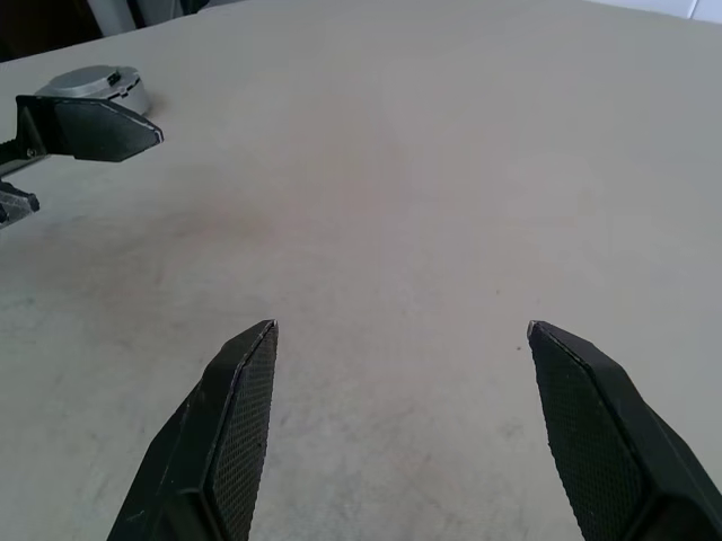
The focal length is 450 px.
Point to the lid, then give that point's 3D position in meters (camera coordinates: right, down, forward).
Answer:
(87, 80), at (-0.245, -0.175, 0.401)

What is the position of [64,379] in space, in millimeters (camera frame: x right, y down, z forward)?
(-138, 52, 209)

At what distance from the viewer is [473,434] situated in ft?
0.558

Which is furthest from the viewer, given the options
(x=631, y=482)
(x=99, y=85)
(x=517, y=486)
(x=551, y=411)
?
(x=99, y=85)

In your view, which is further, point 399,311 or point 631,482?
point 399,311

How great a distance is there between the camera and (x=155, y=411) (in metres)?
0.191

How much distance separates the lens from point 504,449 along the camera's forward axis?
165mm

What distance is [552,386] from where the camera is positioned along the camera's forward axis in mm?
92

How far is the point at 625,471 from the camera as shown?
0.066 metres

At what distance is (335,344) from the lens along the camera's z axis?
210mm

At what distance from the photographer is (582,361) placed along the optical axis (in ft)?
0.270

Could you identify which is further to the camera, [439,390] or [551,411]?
[439,390]

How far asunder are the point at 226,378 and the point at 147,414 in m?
0.138

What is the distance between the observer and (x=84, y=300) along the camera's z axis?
248mm

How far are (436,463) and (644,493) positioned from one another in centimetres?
11.0

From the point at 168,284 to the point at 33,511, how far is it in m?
0.121

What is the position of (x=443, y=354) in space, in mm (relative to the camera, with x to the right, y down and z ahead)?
(40, 38, 200)
